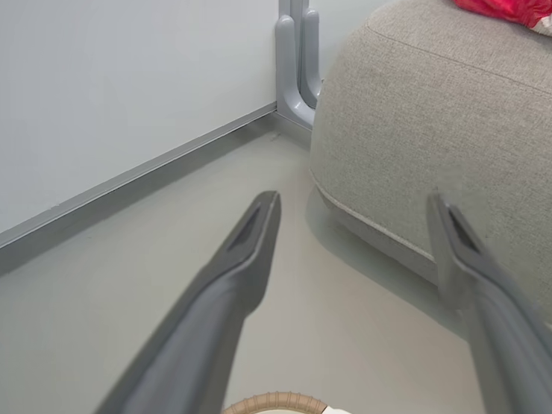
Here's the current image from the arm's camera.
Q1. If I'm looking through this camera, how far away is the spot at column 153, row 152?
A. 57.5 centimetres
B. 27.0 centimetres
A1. A. 57.5 centimetres

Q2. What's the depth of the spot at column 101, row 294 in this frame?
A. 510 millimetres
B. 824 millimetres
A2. A. 510 millimetres

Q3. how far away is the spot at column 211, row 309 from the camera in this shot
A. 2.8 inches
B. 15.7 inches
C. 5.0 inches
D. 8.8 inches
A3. A. 2.8 inches

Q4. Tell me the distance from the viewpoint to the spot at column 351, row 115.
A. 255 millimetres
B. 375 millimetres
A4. B. 375 millimetres

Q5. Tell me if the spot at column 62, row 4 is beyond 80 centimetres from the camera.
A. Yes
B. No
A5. B. No

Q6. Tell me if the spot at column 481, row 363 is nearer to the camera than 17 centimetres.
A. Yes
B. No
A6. A. Yes

